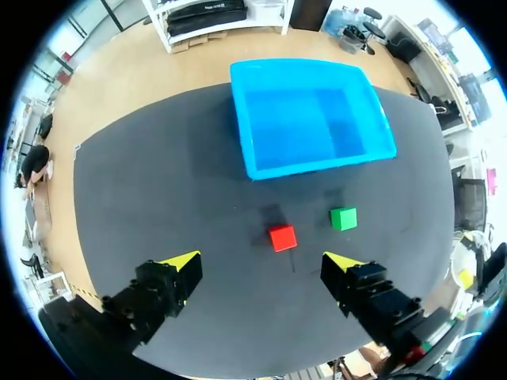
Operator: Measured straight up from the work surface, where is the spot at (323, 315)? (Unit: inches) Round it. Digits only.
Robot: 0
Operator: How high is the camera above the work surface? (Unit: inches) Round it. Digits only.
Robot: 9
